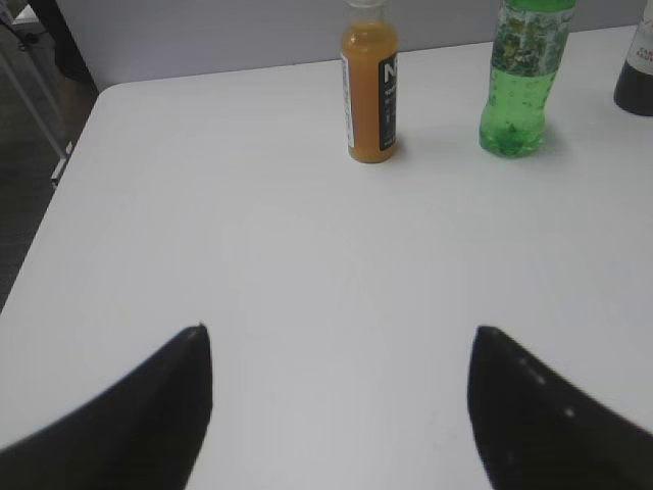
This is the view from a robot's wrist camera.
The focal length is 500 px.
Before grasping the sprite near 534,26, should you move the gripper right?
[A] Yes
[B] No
A

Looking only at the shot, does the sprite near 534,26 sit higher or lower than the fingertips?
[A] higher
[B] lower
A

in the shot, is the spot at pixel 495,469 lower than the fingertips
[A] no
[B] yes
B

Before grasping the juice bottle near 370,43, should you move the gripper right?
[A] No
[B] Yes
B

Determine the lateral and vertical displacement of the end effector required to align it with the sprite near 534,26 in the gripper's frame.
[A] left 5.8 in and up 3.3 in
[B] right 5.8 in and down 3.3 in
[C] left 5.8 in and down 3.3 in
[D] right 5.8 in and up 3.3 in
D

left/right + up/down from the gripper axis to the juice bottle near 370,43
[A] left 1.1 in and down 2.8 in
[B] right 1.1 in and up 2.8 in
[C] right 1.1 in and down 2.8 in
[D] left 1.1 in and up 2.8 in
B

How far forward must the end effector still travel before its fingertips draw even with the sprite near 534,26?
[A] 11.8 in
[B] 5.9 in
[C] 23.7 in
A

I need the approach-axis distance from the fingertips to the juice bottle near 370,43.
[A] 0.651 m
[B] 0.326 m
B

